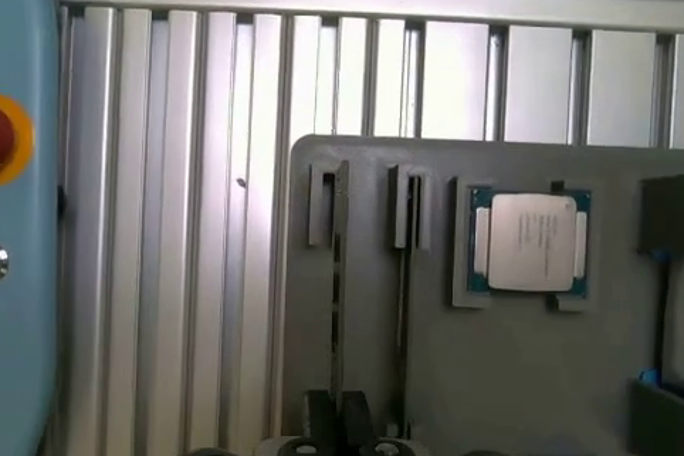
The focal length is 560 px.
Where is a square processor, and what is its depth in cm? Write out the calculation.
Position in the image: (528, 237)
Edges: (470, 239), (587, 242)
Apparent size = sqrt((587 - 470)**2 + (242 - 239)**2) = 117 px
Real size ~ 5.2 cm
Depth = focal length * real size / apparent size = 560 * 5.2 / 117 = 24.9 cm
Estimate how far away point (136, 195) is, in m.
0.27
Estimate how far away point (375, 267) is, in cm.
25.6
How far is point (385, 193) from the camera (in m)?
0.26
